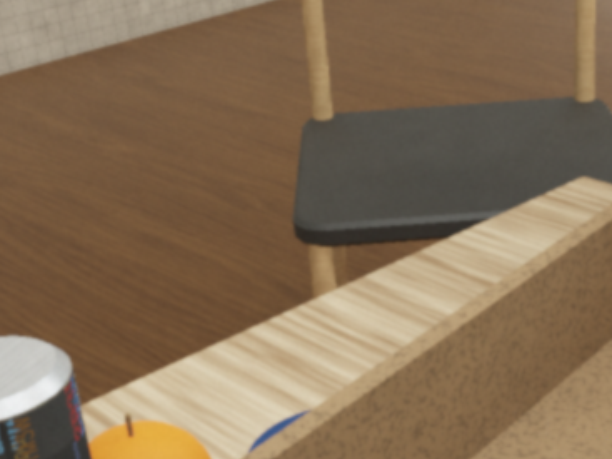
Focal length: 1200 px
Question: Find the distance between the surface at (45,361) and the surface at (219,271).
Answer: 199.9 cm

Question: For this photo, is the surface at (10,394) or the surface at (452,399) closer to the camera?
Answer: The surface at (10,394)

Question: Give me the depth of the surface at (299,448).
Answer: 44.8 cm

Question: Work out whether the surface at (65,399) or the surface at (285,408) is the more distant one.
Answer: The surface at (285,408)

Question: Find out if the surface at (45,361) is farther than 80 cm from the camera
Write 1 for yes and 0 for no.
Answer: 0

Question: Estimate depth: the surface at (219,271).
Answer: 239.6 cm

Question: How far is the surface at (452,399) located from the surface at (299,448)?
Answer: 10.1 cm

